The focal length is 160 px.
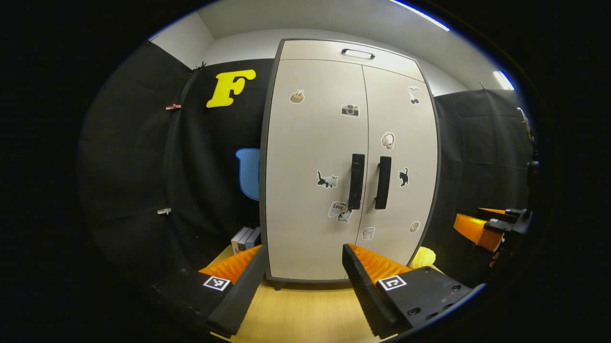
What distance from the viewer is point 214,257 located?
30.46 inches

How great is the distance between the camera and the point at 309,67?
35.4cm

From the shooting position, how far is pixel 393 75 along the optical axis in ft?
1.12

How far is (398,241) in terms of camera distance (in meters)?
0.37

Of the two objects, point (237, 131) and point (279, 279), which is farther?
point (237, 131)

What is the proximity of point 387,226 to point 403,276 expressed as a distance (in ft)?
1.18

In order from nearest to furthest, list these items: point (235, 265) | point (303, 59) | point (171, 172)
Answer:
point (235, 265), point (303, 59), point (171, 172)

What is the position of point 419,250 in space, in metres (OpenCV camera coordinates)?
(0.553, 0.433, 0.507)

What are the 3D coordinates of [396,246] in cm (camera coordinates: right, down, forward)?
(28.3, 26.2, 36.9)

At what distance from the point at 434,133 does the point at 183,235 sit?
135.6cm

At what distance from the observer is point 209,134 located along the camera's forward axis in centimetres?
71.1

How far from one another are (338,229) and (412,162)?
29.4 centimetres

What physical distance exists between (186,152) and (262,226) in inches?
26.49

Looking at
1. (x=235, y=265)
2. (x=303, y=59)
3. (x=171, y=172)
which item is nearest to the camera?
(x=235, y=265)

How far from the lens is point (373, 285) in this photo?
6.6 cm

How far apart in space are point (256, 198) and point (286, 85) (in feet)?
2.06

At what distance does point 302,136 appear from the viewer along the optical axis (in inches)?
14.37

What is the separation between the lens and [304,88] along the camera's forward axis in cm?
35.8

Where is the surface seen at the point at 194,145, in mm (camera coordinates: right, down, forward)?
(-598, -166, 676)

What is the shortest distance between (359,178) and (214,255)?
1068 mm

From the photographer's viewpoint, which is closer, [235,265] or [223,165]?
[235,265]

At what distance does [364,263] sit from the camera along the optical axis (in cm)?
9.8

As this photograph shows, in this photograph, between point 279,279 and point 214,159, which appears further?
point 214,159
